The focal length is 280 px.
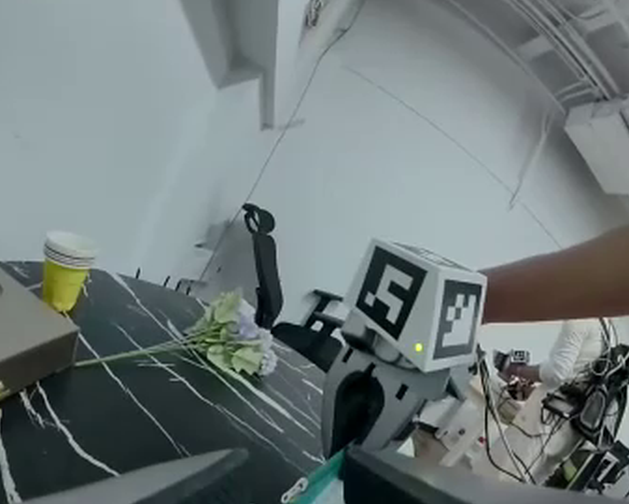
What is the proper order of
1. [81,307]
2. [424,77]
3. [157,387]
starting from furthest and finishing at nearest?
[424,77] → [81,307] → [157,387]

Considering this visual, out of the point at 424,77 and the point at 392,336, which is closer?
the point at 392,336

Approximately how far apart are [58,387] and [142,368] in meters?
0.112

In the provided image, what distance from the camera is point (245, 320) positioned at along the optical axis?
1.395 ft

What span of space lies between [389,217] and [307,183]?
1.940 feet

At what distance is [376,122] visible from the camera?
184.7 centimetres

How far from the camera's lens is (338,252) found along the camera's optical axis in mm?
1892

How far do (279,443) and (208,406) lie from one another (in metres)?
0.103

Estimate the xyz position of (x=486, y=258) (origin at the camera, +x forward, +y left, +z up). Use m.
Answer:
(2.084, -1.352, -0.008)

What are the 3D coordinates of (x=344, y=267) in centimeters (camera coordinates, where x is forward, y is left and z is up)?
(191.0, -20.2, -10.5)

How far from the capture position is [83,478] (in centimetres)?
12.7

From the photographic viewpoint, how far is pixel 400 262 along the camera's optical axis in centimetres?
18.4

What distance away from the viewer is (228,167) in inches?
53.87

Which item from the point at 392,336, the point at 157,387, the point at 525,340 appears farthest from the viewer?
the point at 525,340

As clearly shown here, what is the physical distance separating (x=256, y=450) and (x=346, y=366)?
0.158m

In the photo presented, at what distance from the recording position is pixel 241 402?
0.340 m

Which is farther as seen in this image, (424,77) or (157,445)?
(424,77)

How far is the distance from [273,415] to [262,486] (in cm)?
13.1

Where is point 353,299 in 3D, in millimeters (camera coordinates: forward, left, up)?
(216, -31, -36)

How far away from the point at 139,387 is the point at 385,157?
191.7 cm

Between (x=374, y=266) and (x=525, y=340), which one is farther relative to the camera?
(x=525, y=340)

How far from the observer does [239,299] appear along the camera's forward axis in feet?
1.445

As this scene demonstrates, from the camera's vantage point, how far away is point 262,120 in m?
1.532
